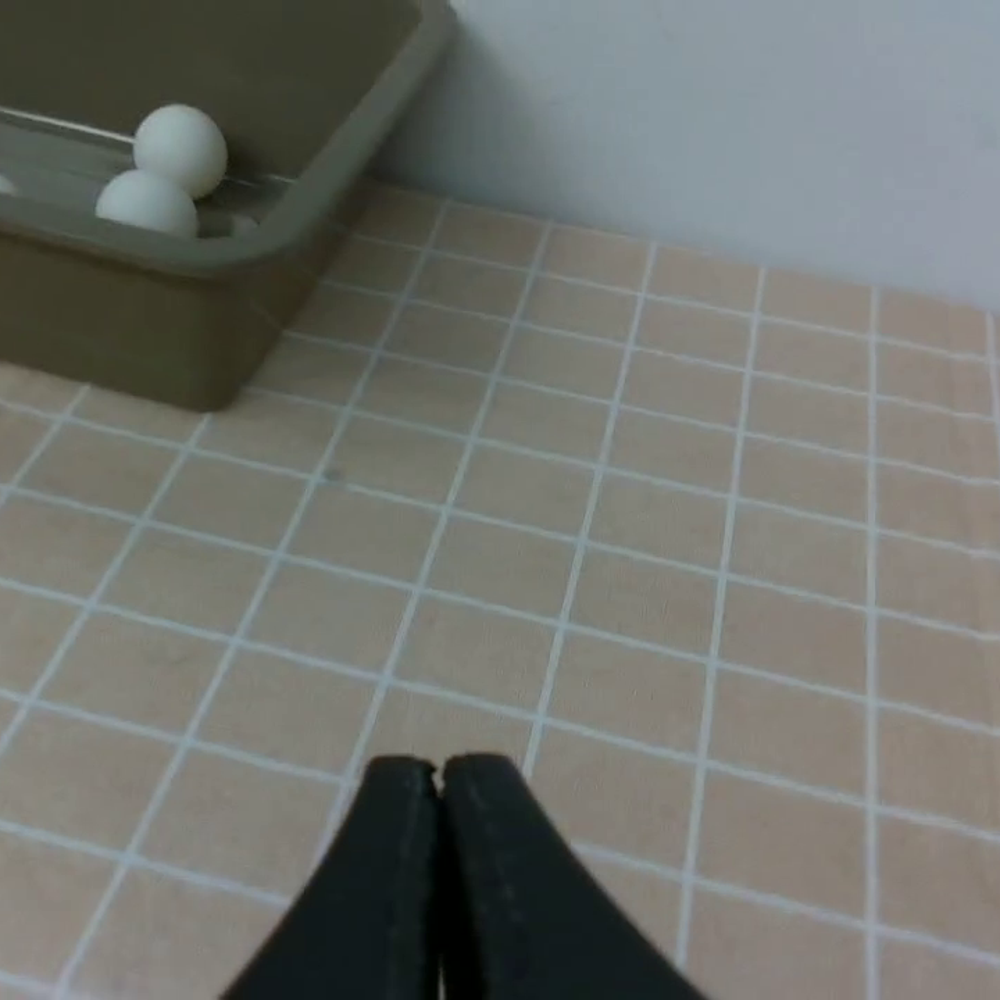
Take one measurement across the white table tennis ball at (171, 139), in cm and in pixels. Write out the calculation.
True size ≈ 4.1 cm
Edge pixels: (140, 123), (226, 170)
Size in pixels = √((226 − 140)² + (170 − 123)²) = 98 px
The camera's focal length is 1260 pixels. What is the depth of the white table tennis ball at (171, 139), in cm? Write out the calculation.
Depth = focal length × true size / size in pixels = 1260 × 4.1 / 98 = 52.7 cm
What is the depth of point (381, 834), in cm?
9.8
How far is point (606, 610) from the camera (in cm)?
41.0
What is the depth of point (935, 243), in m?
0.542
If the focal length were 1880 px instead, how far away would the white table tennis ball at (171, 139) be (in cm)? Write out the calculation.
Depth = focal length × true size / size in pixels = 1880 × 4.1 / 98 = 78.7 cm
